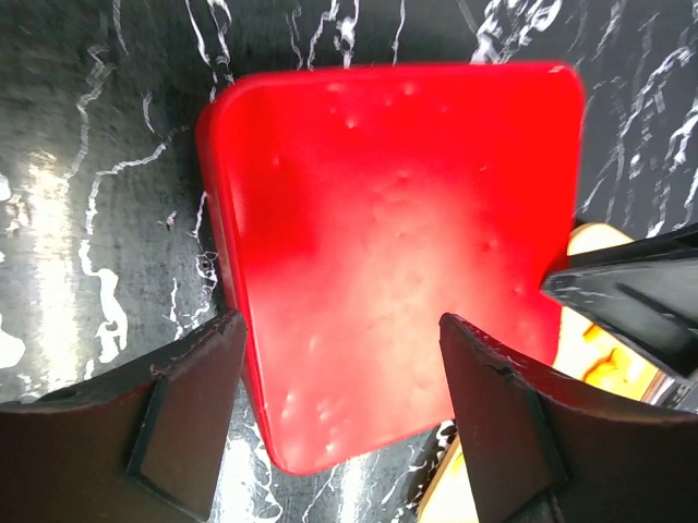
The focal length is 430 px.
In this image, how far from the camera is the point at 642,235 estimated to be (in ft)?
1.221

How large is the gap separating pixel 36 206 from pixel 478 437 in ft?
0.670

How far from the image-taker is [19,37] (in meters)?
0.169

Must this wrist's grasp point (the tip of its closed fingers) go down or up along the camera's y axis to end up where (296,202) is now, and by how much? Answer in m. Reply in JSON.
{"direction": "up", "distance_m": 0.044}

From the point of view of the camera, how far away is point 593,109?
30.1cm

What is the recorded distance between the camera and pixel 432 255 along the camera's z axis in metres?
0.202

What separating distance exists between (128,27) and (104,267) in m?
0.110

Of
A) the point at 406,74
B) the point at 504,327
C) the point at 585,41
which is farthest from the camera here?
the point at 585,41

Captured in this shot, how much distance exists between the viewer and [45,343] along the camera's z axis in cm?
20.9

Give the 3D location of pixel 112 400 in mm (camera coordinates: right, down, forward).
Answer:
(-39, 22, 70)

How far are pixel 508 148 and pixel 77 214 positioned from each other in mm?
205

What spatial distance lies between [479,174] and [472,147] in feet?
0.044

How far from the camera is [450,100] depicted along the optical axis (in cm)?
18.1

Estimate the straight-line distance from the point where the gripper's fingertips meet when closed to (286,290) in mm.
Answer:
38

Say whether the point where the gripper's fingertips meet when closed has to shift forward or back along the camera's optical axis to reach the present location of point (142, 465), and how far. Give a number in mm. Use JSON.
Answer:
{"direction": "back", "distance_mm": 76}

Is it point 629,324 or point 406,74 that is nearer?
point 406,74

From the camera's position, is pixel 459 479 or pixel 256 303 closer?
pixel 256 303

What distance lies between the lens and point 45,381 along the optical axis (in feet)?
0.706

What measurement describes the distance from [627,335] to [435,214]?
12.4 centimetres

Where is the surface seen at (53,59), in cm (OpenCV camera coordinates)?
(-12.3, -8.6, 17.5)

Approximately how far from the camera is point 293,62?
0.212m

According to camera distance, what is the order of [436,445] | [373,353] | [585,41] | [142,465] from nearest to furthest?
[142,465] < [373,353] < [585,41] < [436,445]

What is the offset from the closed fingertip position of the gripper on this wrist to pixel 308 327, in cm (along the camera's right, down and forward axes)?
(-1.7, 0.8, 3.7)

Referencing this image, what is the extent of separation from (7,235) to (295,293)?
5.25 inches

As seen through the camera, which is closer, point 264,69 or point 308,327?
point 308,327

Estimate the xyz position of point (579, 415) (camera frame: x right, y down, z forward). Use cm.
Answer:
(3.5, 2.3, 6.4)

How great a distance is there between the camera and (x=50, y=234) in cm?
19.5
